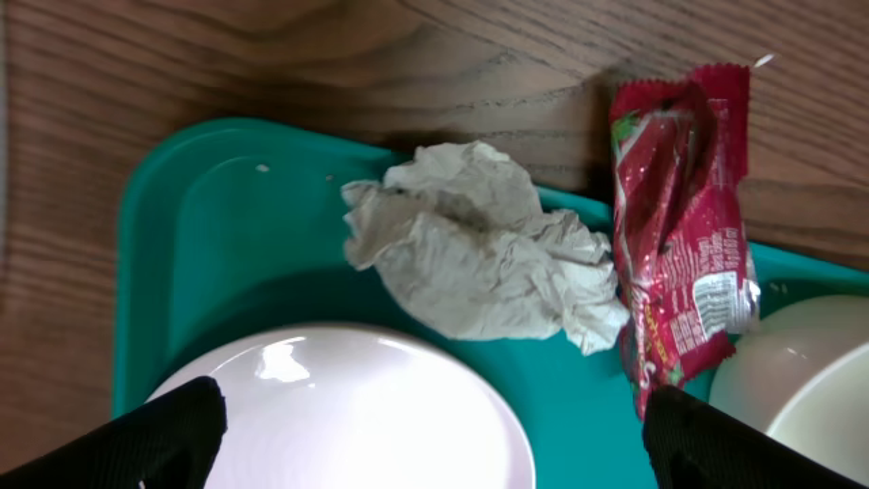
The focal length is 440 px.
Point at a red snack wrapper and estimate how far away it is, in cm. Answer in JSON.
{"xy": [676, 121], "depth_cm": 14.2}
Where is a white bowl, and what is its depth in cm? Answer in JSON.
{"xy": [792, 382], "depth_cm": 17.2}
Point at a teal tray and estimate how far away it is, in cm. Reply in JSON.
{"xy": [234, 270], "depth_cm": 18.2}
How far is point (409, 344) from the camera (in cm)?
18.6
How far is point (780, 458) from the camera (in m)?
0.063
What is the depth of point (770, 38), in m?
0.170
